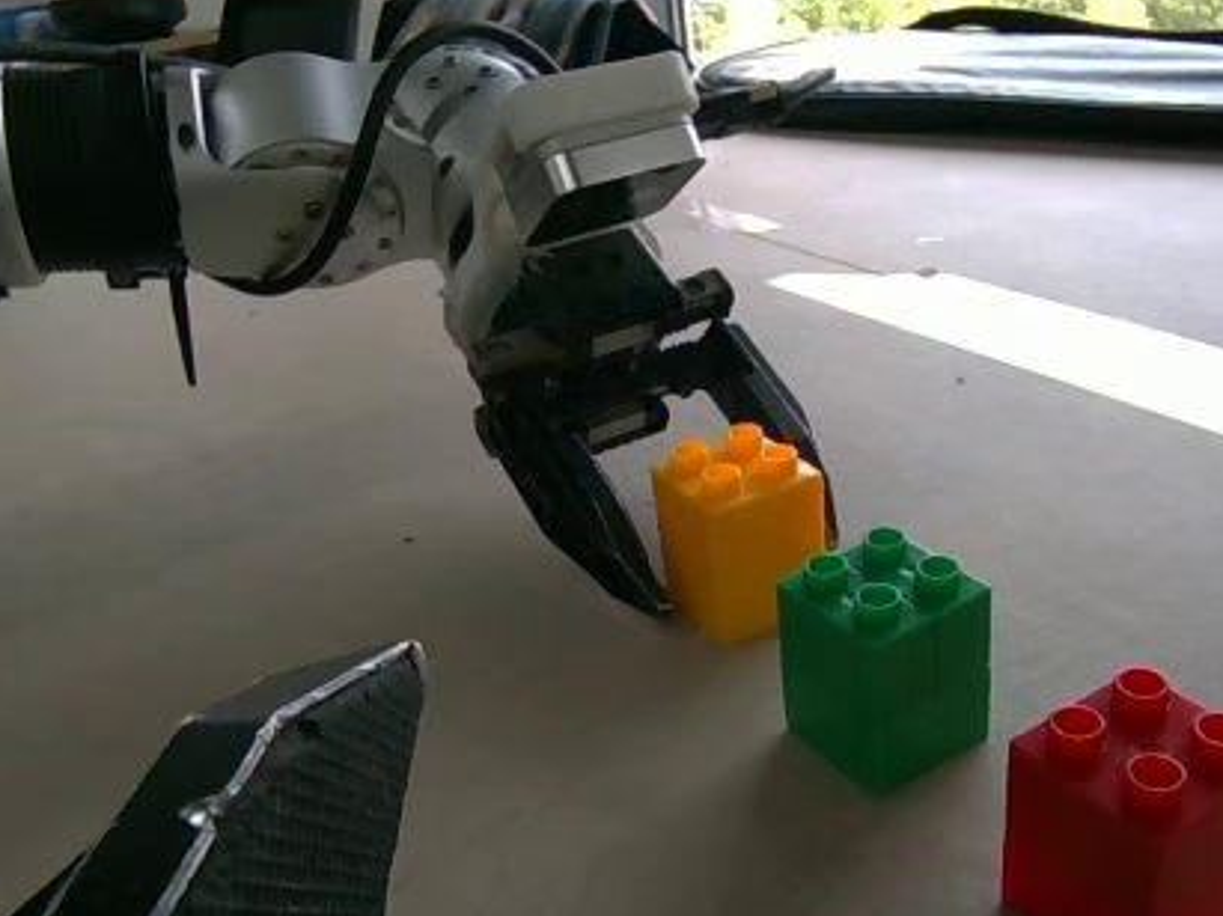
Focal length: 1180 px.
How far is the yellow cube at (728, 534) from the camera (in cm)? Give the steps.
Real size ≈ 4.0 cm
Edge pixels: (661, 544), (826, 521)
Size in the image = √((826 - 661)² + (544 - 521)²) = 167 px
Distance from the camera = focal length · real size / size in the image = 1180 · 4.0 / 167 = 28.3 cm
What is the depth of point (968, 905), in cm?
21.0
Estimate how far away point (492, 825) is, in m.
0.24
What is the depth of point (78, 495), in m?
0.38
